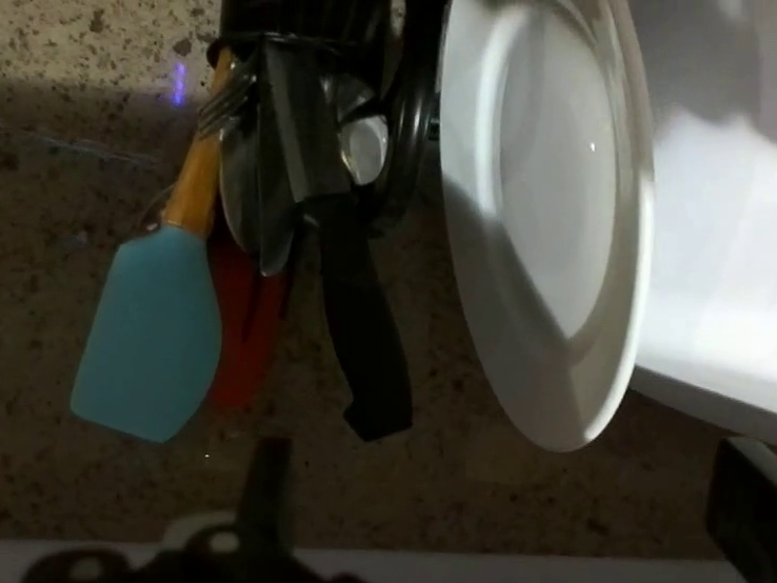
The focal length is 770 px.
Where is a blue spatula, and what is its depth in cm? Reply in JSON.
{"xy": [154, 340], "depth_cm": 33.3}
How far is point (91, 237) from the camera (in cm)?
44.6
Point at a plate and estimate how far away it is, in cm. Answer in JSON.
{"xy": [542, 108], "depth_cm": 32.0}
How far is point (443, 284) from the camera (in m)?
0.472
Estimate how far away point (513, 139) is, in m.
0.356
